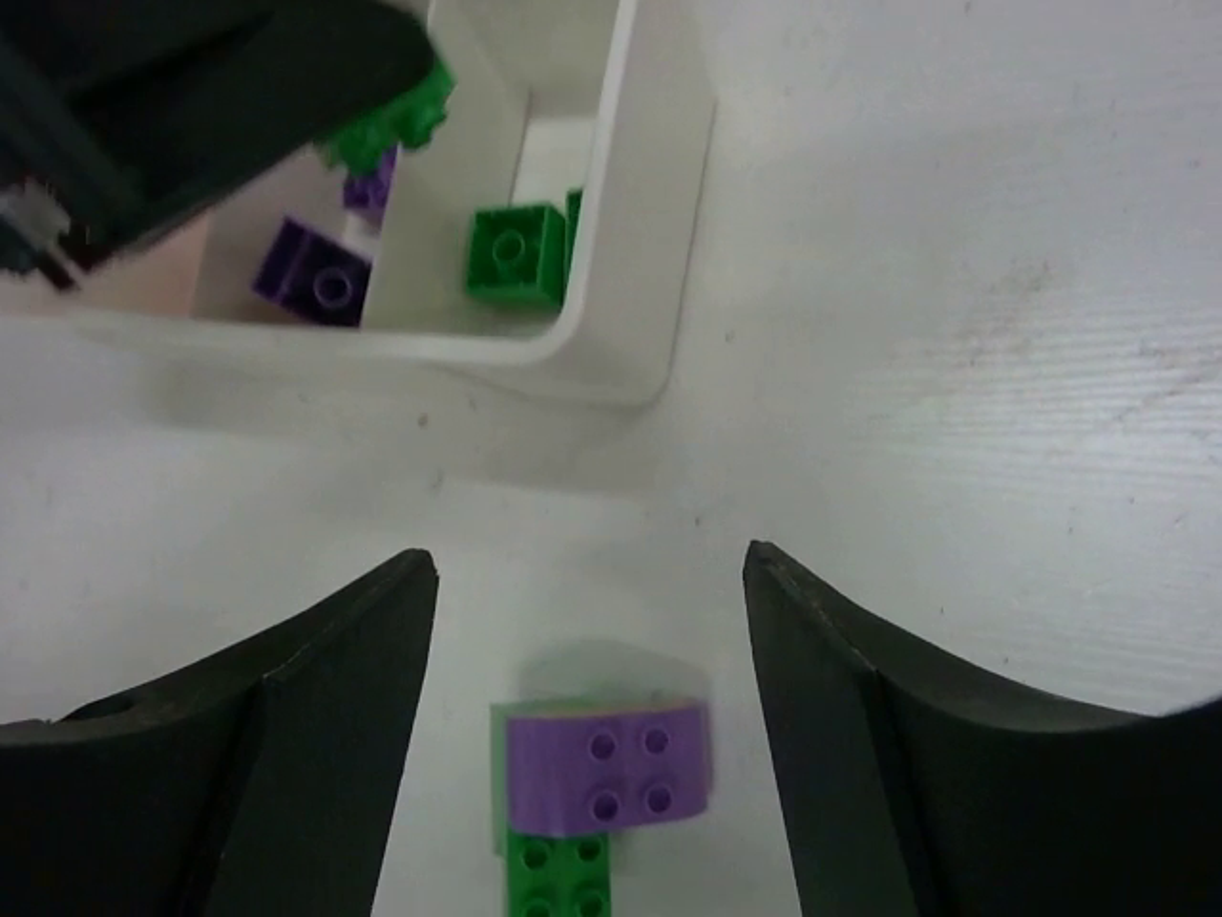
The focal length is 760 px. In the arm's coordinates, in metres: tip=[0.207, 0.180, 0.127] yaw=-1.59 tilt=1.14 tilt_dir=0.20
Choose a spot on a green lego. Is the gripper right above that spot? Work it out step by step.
Green lego: pixel (516, 262)
Where the gripper would land: (739, 588)
Error right in the image ≈ -0.060 m
Error up in the image ≈ 0.109 m
Image right, in the arm's axes = (cos(yaw), sin(yaw)) = (cos(-1.59), sin(-1.59)) = (-0.019, -1.000)
Image up, in the arm's axes = (-sin(yaw), cos(yaw)) = (1.000, -0.019)
Move = error right · image right + error up · image up = -0.060 · (-0.019, -1.000) + 0.109 · (1.000, -0.019) = (0.110, 0.058) m
Target = tip + move = (0.207, 0.180) + (0.110, 0.058) = (0.317, 0.238) m
Distance to move = √(0.110² + 0.058²) = 0.124 m
Lined up (within 0.02 m)? 0.124 ≥ 0.02, so no
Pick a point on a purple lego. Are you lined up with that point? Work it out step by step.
Purple lego: pixel (587, 772)
Where the gripper would land: (739, 588)
Error right in the image ≈ -0.034 m
Error up in the image ≈ -0.052 m
Image right, in the arm's axes = (cos(yaw), sin(yaw)) = (cos(-1.59), sin(-1.59)) = (-0.019, -1.000)
Image up, in the arm's axes = (-sin(yaw), cos(yaw)) = (1.000, -0.019)
Move = error right · image right + error up · image up = -0.034 · (-0.019, -1.000) + (-0.052) · (1.000, -0.019) = (-0.051, 0.035) m
Target = tip + move = (0.207, 0.180) + (-0.051, 0.035) = (0.156, 0.215) m
Distance to move = √((-0.051)² + 0.035²) = 0.062 m
Lined up (within 0.02 m)? 0.062 ≥ 0.02, so no
